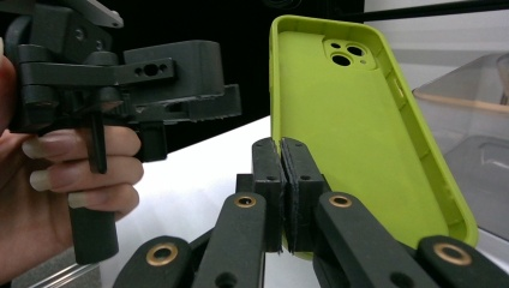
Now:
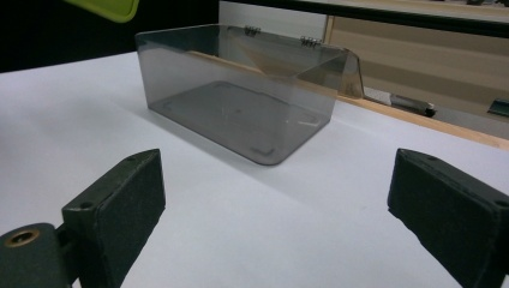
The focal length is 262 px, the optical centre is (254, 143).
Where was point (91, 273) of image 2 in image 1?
on the gripper
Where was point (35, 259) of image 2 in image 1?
on the gripper
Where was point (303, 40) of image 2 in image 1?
out of view
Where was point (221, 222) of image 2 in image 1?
out of view
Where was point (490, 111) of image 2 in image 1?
out of view
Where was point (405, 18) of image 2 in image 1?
out of view
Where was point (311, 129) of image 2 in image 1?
out of view
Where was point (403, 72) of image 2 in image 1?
out of view
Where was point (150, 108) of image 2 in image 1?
hidden
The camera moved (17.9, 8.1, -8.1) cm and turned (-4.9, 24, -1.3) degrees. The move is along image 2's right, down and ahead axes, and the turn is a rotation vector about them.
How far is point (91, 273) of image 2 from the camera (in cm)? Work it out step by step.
In image 1: it moves with the camera, so can't triangulate
Depth ≈ 6.2 cm
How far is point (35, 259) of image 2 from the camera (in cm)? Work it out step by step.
In image 1: it moves with the camera, so can't triangulate
Depth ≈ 4.9 cm
